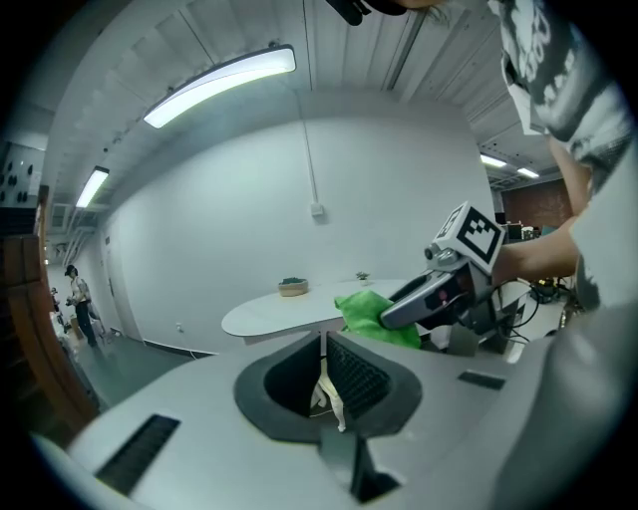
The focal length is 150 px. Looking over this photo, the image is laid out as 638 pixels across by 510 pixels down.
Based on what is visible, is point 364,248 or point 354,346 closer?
point 354,346

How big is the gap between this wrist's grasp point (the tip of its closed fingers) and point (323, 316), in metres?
0.608

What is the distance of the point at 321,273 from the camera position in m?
1.173

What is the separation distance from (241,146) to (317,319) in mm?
1533

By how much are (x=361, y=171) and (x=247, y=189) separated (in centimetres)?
95.2

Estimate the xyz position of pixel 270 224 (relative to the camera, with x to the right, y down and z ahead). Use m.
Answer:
(-0.398, -0.244, 1.152)

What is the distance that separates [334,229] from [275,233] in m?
0.465

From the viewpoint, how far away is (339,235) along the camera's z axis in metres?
1.148

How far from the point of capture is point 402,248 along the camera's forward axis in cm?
114.5

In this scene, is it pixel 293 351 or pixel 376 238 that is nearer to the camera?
pixel 293 351

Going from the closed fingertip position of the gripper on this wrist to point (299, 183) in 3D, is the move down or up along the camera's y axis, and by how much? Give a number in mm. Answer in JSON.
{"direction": "up", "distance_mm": 623}

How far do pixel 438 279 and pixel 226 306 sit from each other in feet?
5.021

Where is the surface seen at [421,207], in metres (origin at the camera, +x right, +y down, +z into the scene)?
(0.861, -0.406, 1.114)

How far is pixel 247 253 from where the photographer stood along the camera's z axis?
1173 millimetres

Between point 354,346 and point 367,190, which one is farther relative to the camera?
point 367,190

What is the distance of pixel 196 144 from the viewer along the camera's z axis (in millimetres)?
1106

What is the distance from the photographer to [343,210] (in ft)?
3.714

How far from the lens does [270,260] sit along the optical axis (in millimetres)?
1173

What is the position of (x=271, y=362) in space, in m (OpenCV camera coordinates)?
(-0.024, 0.053, 0.063)

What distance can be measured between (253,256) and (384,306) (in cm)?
117.5

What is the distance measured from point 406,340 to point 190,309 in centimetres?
187.7

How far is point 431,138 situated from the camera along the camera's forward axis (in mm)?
1052

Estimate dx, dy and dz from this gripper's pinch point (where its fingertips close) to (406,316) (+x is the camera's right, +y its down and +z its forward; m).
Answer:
(0.097, 0.022, 0.052)

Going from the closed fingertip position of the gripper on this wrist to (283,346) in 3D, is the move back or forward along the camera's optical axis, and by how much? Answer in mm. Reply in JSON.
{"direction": "back", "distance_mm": 29}

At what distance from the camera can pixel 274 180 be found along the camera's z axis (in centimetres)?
112.4
